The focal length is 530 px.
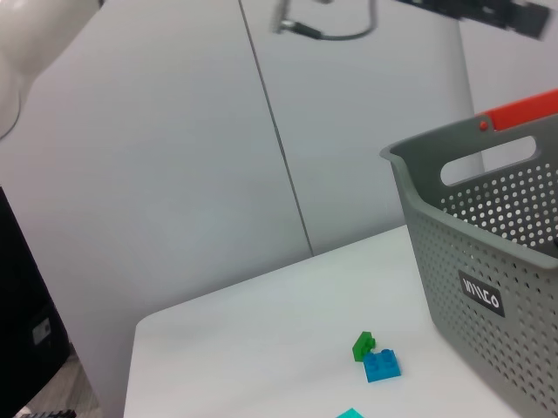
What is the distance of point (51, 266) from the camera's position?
30.93 inches

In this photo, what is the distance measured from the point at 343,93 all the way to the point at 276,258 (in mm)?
280

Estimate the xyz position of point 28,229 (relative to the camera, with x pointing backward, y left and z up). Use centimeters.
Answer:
(-76.8, 36.9, -2.8)

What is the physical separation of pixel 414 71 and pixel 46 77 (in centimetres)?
53.6

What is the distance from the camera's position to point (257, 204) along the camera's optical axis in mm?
825

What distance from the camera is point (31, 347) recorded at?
2.974 ft

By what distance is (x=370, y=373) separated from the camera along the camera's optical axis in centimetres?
49.5

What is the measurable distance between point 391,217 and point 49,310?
2.058 feet

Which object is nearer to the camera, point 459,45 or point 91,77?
point 91,77

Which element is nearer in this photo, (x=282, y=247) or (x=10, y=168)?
(x=10, y=168)

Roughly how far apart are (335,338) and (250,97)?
1.256ft

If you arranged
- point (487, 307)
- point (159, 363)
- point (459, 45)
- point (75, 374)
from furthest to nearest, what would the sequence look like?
point (75, 374) > point (459, 45) > point (159, 363) > point (487, 307)

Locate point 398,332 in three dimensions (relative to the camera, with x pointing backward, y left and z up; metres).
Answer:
(-0.565, -0.122, -0.130)

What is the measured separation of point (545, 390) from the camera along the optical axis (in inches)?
13.81

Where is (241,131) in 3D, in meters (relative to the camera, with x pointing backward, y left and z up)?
(-0.793, 0.065, 0.119)

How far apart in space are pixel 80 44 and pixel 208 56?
17.1 centimetres

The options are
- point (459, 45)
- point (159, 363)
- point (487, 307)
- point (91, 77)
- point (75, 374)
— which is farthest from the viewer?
point (75, 374)

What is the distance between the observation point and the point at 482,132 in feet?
1.839

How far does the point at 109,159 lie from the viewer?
0.764m

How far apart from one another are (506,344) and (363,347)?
0.170 meters

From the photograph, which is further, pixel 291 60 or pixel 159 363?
pixel 291 60

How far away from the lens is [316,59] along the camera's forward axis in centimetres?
79.2

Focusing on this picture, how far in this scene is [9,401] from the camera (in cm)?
84.6
